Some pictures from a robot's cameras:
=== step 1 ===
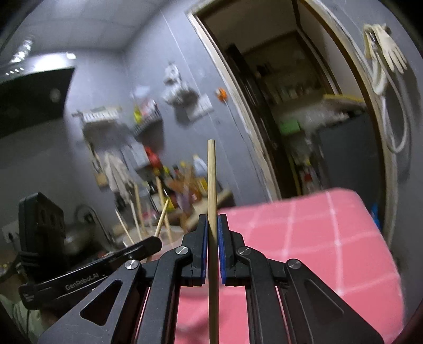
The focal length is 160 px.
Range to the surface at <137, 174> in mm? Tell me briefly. About 1062 mm from the camera.
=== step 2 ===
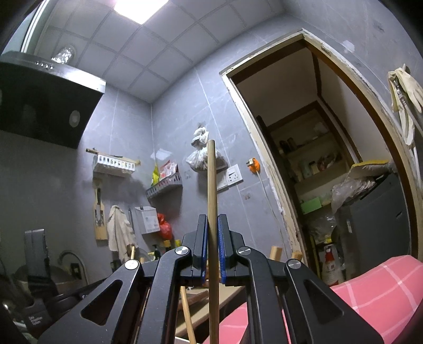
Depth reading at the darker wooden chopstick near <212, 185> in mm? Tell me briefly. That's 133 mm.
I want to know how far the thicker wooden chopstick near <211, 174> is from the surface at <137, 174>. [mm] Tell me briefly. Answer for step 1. Best guess: 1049 mm.
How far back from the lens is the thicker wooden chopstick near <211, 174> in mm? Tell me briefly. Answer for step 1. Roughly 146 mm from the viewpoint.
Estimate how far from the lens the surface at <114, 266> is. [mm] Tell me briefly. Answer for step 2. That's 632 mm.
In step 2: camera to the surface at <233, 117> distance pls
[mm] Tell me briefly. Somewhere near 876 mm.
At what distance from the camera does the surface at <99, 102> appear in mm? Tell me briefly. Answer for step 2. It's roughly 955 mm from the lens.
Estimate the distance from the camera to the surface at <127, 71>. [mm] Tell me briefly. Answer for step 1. About 1108 mm.
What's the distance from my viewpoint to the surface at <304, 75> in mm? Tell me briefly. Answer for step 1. It's roughly 1445 mm from the lens.
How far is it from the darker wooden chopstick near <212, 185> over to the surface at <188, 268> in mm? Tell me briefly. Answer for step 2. I get 74 mm.
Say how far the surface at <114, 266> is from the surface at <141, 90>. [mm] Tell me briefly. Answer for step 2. They're about 1453 mm apart.
